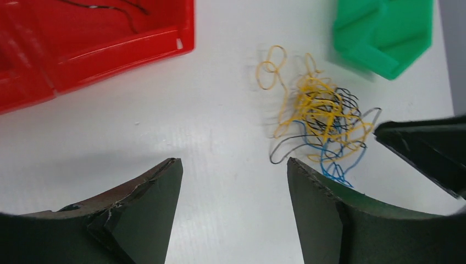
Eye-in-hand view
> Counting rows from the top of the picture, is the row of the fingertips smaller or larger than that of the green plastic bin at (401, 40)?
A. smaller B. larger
B
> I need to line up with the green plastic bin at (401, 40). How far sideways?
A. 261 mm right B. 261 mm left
A
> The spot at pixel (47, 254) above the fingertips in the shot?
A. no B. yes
A
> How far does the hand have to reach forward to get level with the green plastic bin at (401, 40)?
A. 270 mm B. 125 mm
A
